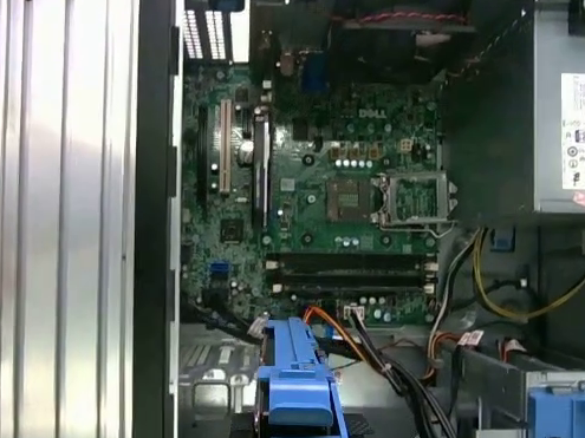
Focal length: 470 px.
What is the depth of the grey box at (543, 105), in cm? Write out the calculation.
Actual span ≈ 14.3 cm
Endpoints: (543, 3), (545, 217)
Span in the image = √((545 − 543)² + (217 − 3)²) = 214 px
Depth = focal length × actual span / span in the image = 470 × 14.3 / 214 = 31.4 cm
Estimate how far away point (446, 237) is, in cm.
45.8
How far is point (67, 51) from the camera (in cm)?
45.7
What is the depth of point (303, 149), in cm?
44.4
